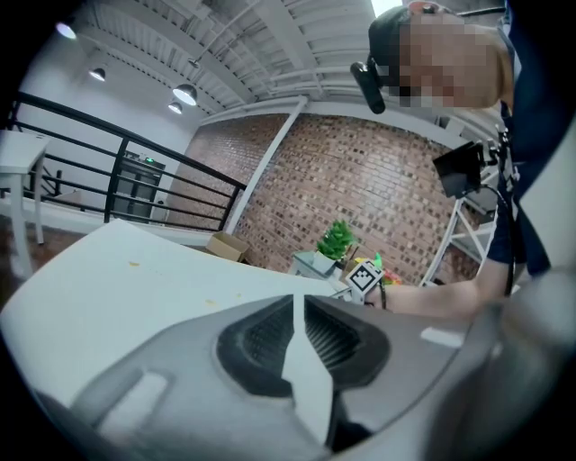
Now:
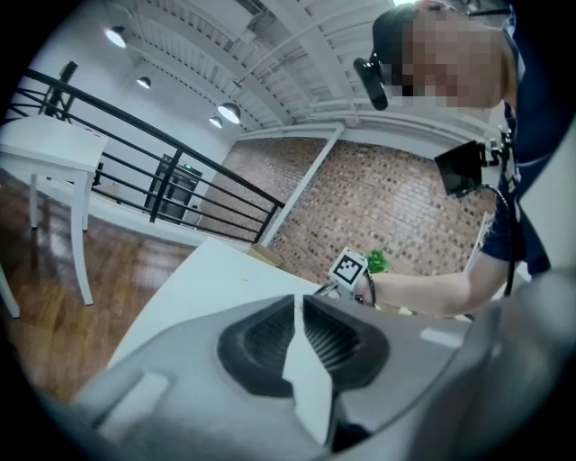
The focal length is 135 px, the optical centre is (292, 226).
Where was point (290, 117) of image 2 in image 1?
[252, 95]
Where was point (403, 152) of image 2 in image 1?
[370, 122]
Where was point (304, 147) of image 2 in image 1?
[266, 124]
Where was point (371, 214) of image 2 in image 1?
[337, 188]
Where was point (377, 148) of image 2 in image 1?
[342, 119]
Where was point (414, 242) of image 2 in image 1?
[385, 214]
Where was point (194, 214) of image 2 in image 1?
[161, 210]
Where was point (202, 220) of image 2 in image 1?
[170, 215]
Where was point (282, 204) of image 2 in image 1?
[244, 186]
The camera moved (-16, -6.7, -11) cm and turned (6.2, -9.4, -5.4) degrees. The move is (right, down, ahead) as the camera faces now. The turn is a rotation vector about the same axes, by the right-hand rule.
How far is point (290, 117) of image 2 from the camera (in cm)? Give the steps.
Same point in image 1: (252, 95)
Lens distortion: too large to triangulate
Depth ≈ 272.7 cm
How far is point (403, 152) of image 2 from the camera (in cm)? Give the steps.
Same point in image 1: (370, 122)
Lens distortion: too large to triangulate
Depth ≈ 124.9 cm
